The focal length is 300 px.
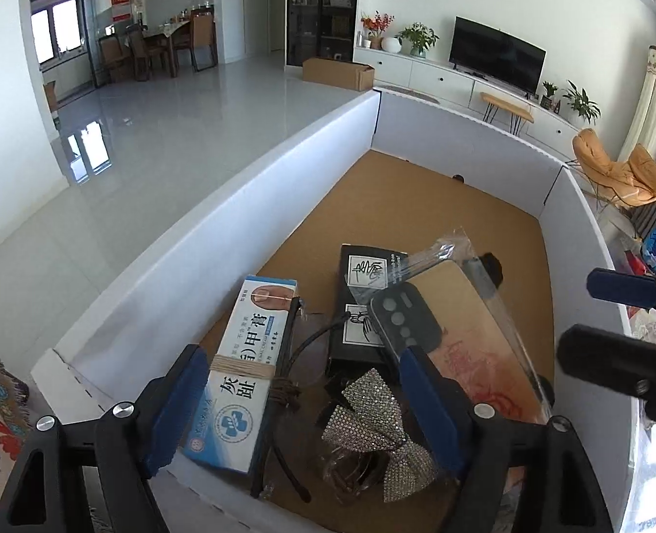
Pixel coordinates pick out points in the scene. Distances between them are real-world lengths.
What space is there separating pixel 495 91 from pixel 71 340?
10.349ft

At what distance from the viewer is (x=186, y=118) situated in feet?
6.624

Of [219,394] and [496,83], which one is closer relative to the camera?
[219,394]

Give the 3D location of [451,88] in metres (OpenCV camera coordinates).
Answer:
(1.232, -1.715, 2.359)

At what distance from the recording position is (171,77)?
307.0cm

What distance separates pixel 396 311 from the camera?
154 mm

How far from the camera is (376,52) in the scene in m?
2.490

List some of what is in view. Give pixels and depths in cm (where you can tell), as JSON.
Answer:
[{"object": "box", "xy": [231, 205], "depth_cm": 19.5}, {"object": "glasses", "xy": [294, 390]}, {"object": "rhinestone bow", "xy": [377, 424], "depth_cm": 11.9}, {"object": "phone case", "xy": [459, 337], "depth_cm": 13.8}, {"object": "black packet", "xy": [360, 303], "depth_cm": 17.4}, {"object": "ointment carton", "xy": [245, 371], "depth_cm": 15.8}]

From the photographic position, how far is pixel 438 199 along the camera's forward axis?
1.193 ft

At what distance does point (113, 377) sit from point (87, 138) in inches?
115.55

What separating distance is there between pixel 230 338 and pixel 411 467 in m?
0.125

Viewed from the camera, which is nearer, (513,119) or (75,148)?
(75,148)

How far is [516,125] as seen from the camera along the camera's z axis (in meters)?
2.208

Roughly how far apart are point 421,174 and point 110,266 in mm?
1230

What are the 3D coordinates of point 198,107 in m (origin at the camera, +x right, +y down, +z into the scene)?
(-1.105, -1.413, 2.184)

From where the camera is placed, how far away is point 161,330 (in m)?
0.164

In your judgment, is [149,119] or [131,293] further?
[149,119]

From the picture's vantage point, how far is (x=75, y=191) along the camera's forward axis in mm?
1355
